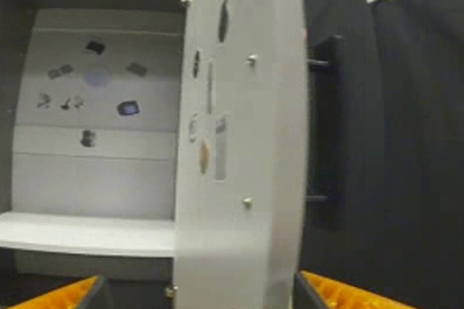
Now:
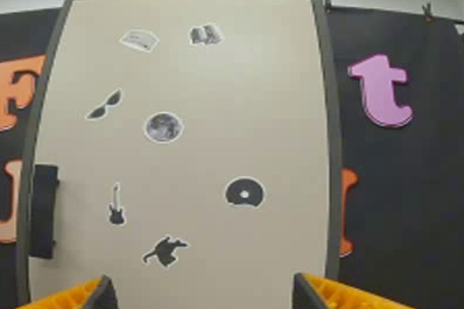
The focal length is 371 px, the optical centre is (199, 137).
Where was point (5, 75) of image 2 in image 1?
out of view
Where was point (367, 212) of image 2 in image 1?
hidden
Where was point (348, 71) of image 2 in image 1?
hidden
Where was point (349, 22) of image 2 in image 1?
out of view
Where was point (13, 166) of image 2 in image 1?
out of view
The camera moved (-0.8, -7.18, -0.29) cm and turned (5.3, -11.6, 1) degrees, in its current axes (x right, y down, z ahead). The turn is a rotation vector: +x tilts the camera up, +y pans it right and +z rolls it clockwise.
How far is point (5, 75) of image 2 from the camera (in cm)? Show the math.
Same point in image 1: out of view, so can't triangulate
Depth by eye ≈ 115.6 cm
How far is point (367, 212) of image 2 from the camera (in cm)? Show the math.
Same point in image 1: hidden, so can't triangulate
Depth by eye ≈ 102.9 cm
